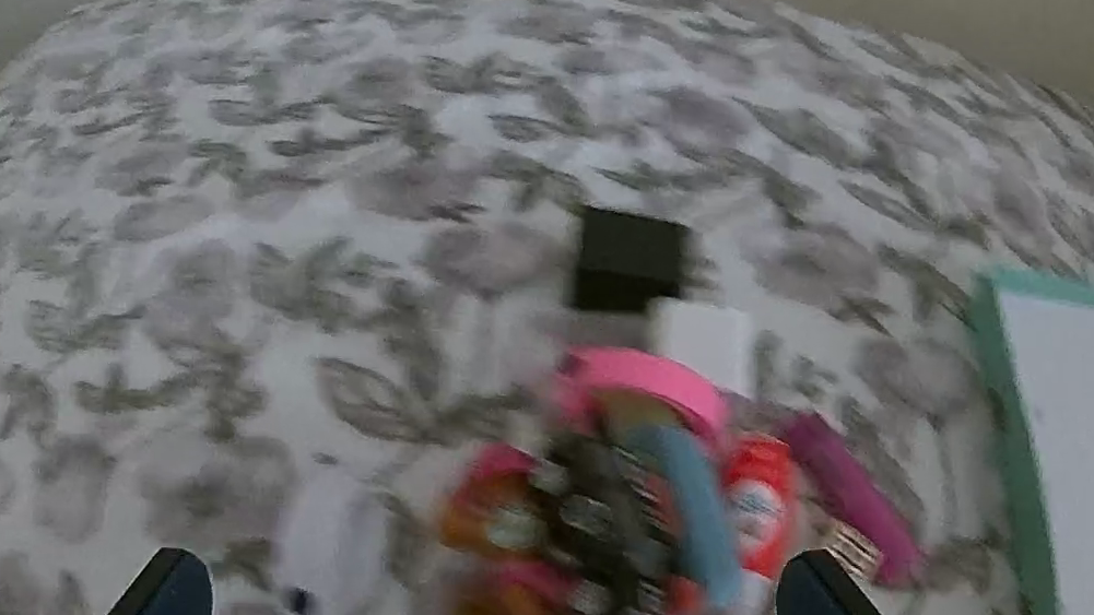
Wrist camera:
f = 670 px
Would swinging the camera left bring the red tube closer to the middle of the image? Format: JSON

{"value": "no"}

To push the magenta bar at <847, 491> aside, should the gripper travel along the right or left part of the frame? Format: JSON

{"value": "right"}

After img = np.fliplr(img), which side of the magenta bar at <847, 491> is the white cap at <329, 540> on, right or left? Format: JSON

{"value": "right"}

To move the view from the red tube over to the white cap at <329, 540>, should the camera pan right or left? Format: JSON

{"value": "left"}

